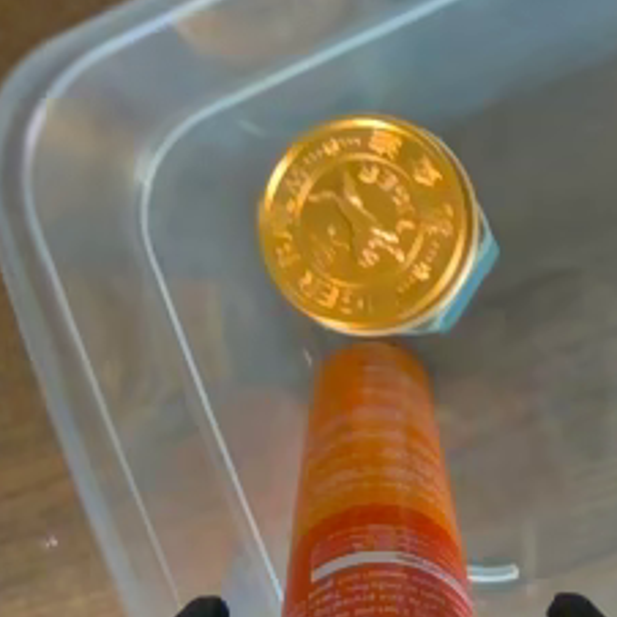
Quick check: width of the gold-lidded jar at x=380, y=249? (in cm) 4.0
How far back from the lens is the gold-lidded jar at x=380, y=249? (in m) 0.157
